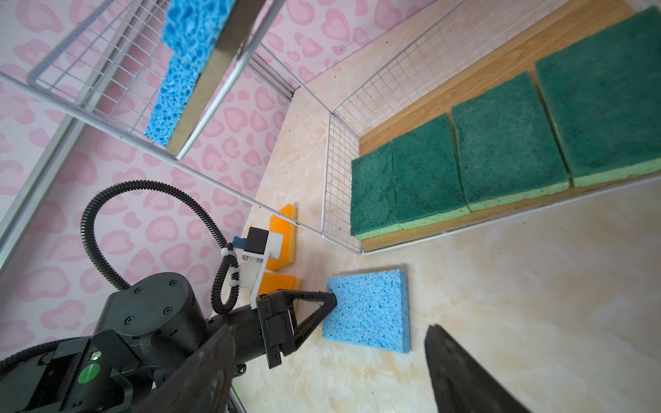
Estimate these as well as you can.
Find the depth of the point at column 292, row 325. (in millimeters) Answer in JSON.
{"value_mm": 272}
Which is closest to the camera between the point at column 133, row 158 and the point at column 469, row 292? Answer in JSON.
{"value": "point at column 469, row 292"}
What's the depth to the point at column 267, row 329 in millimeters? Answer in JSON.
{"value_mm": 245}
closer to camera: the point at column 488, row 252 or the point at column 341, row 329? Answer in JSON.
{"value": "point at column 488, row 252"}
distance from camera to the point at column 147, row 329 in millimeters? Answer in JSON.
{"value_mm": 179}
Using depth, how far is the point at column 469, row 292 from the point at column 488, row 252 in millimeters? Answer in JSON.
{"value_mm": 39}
